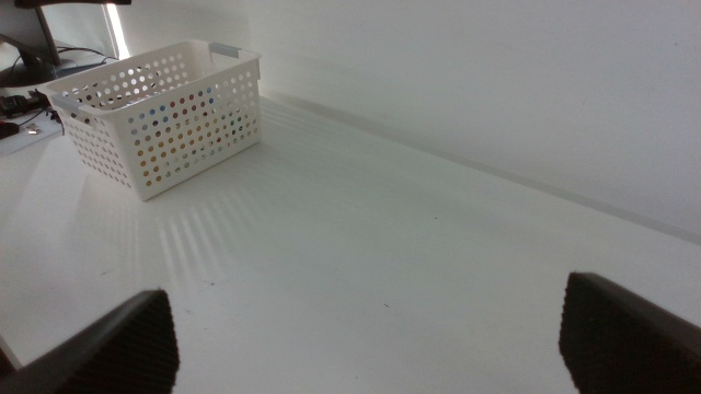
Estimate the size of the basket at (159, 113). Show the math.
Actual size ≈ 27.7 cm
Edges: (77, 147), (258, 92)
Size in the image = sqrt((258 - 77)^2 + (147 - 92)^2) = 189 px
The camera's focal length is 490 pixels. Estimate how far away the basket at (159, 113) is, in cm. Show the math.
Depth = focal length * actual size / size in the image = 490 * 27.7 / 189 = 71.8 cm
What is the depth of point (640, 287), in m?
0.528
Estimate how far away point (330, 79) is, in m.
0.929
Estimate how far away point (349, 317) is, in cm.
50.4
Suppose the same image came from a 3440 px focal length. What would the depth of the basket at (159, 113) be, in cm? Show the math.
Depth = focal length * actual size / size in the image = 3440 * 27.7 / 189 = 504.2 cm
